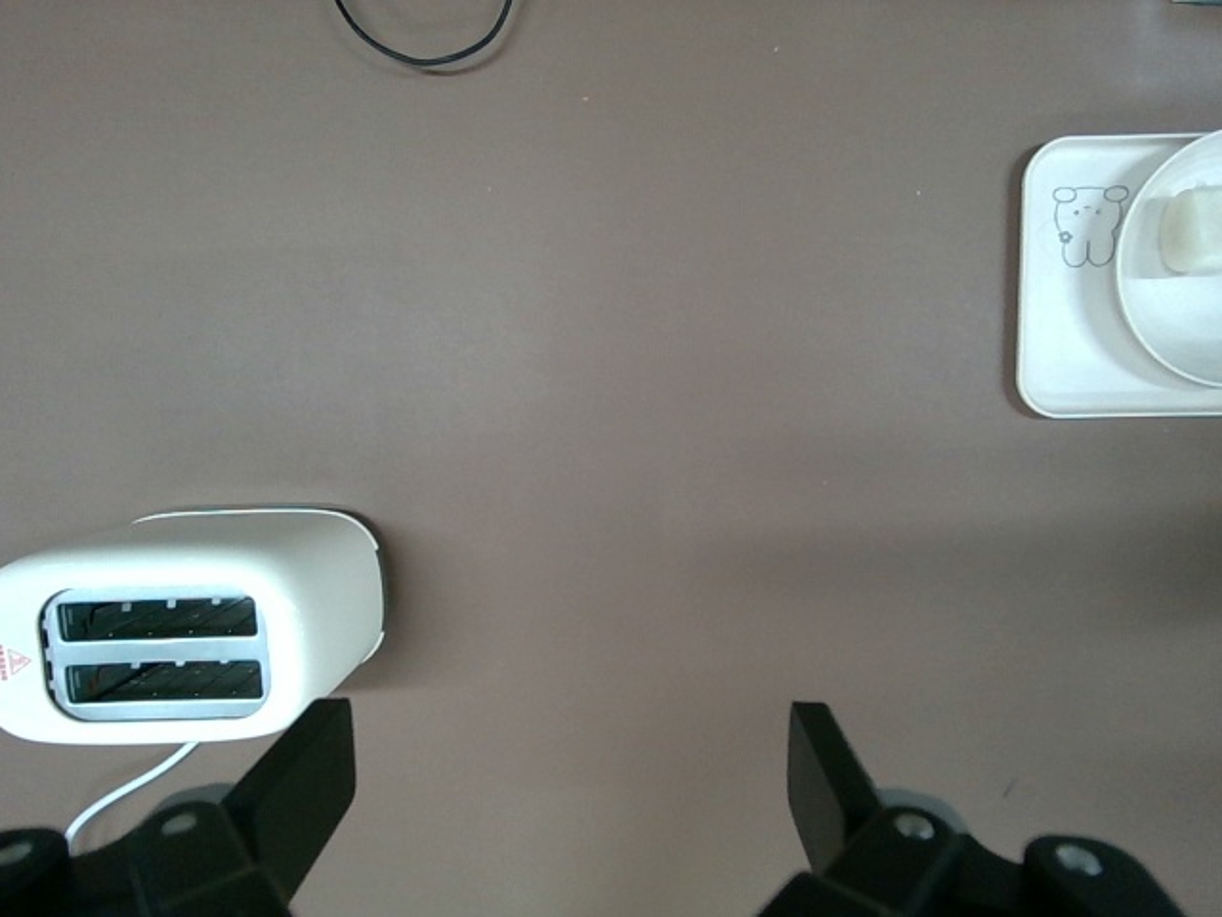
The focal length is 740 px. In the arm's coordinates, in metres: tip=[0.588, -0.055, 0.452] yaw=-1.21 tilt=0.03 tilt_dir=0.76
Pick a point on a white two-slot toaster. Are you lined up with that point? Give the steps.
White two-slot toaster: at (182, 621)
Spot straight below the gripper: (613, 510)
Gap right in the picture ≈ -0.290 m
Gap up in the picture ≈ -0.056 m
Picture right, in the arm's axes = (cos(yaw), sin(yaw)) = (cos(-1.21), sin(-1.21)) = (0.353, -0.936)
Picture up, in the arm's axes = (-sin(yaw), cos(yaw)) = (0.936, 0.353)
Move = gap right × picture right + gap up × picture up = -0.290 × (0.353, -0.936) + (-0.056) × (0.936, 0.353) = (-0.155, 0.252) m
Goal = tip + move = (0.588, -0.055) + (-0.155, 0.252) = (0.433, 0.197) m
Distance to move = √((-0.155)² + 0.252²) = 0.296 m
Lined up (within 0.02 m)? 0.296 ≥ 0.02, so no
